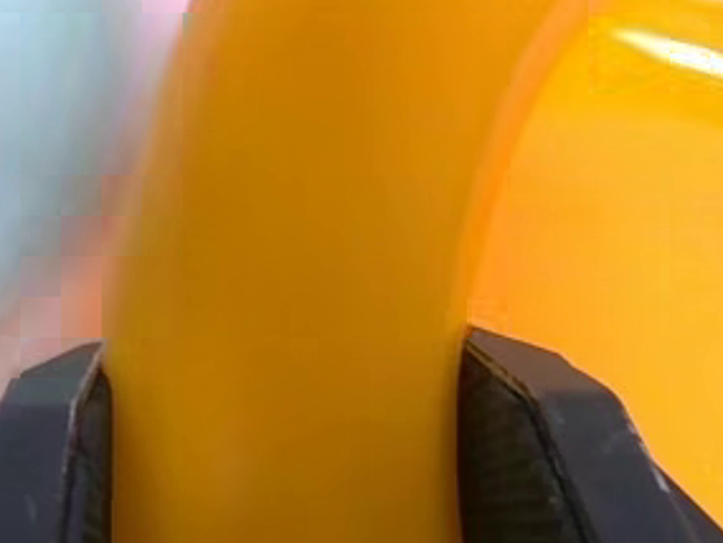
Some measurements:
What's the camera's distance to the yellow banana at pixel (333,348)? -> 82 mm
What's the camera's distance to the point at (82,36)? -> 209 mm
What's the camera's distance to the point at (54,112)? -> 199 mm
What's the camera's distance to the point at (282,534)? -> 79 mm
